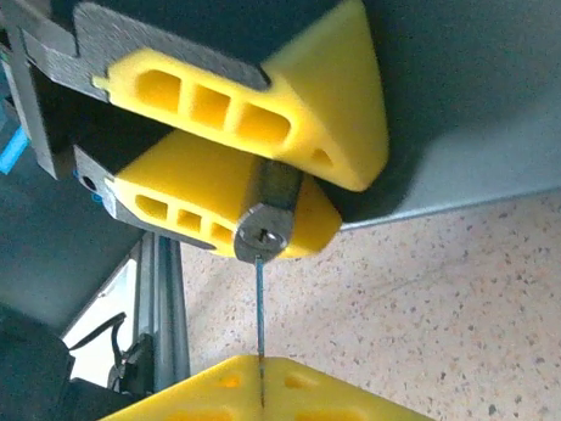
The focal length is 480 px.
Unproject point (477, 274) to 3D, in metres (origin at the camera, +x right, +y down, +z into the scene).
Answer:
(0.099, 0.032, 0.245)

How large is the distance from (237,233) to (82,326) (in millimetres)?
653

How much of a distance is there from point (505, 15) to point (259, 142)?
0.054m

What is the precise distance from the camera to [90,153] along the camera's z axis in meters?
0.131

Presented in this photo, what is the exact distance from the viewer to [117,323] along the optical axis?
1.607 feet

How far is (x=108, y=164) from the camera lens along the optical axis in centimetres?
13.1

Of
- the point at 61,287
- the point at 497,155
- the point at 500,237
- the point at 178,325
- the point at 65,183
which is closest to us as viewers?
the point at 497,155

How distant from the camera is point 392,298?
27.9cm

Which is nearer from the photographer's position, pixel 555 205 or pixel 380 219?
pixel 380 219

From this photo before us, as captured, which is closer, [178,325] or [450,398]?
[450,398]

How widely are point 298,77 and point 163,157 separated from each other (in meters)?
0.056

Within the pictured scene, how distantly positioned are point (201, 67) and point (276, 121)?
2.1 centimetres

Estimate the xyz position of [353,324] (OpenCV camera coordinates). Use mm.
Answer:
(44, 69, 290)

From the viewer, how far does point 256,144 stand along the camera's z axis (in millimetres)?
106

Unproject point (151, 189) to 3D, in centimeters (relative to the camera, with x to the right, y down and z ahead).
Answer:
(-3.6, -0.6, 13.0)

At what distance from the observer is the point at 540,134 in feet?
0.296

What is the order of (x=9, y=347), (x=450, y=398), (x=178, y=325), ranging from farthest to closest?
(x=178, y=325)
(x=9, y=347)
(x=450, y=398)

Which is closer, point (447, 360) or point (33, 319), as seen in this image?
point (447, 360)

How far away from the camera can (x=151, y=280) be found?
0.567 m

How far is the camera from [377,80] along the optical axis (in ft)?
0.366

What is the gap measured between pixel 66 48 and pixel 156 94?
0.067 feet

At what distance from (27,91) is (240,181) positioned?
6.0 cm

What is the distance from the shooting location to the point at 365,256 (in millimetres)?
314
